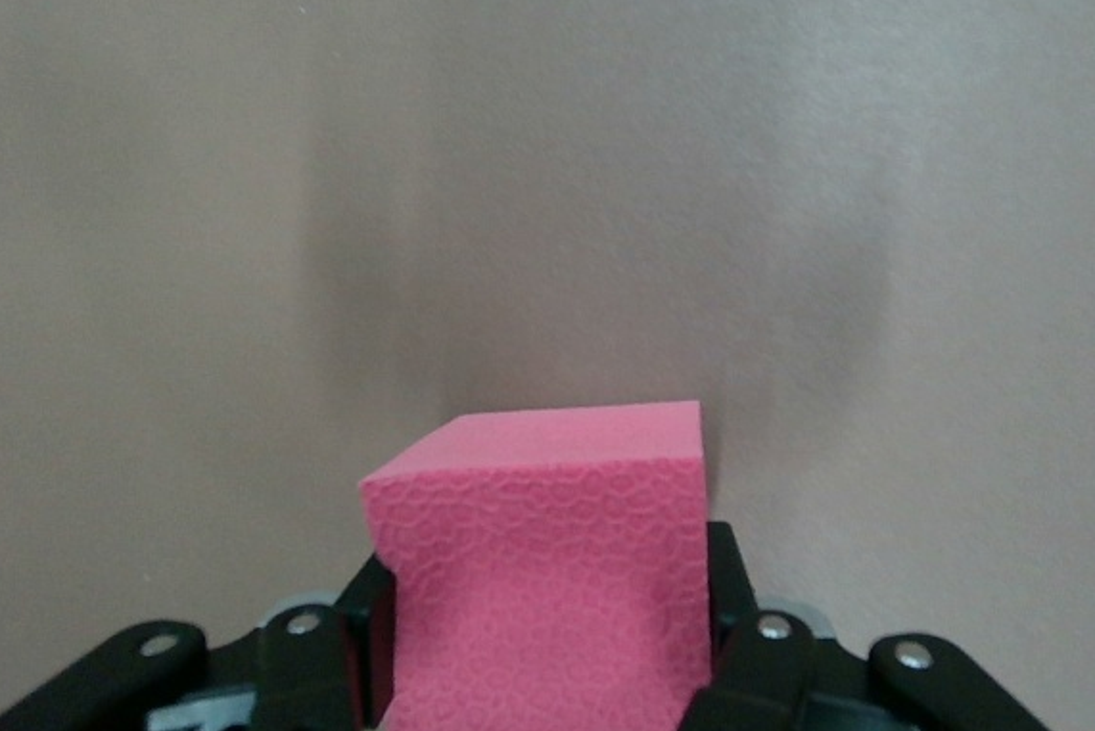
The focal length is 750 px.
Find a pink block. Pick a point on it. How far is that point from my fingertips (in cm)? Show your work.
Where the fingertips would meet: pixel (563, 580), depth ≈ 16.4 cm
Pink block: pixel (537, 532), depth ≈ 13.0 cm
Forward = object depth − fingertip depth = 13.0 − 16.4 = -3.4 cm
Right of the fingertips ≈ -0.2 cm
Down from the fingertips ≈ -2.2 cm
Distance = √(forward² + right² + down²) = √((-3.4)² + (-0.2)² + (-2.2)²) = 4.1 cm
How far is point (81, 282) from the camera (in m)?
0.205
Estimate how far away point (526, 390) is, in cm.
18.8
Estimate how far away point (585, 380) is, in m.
0.186
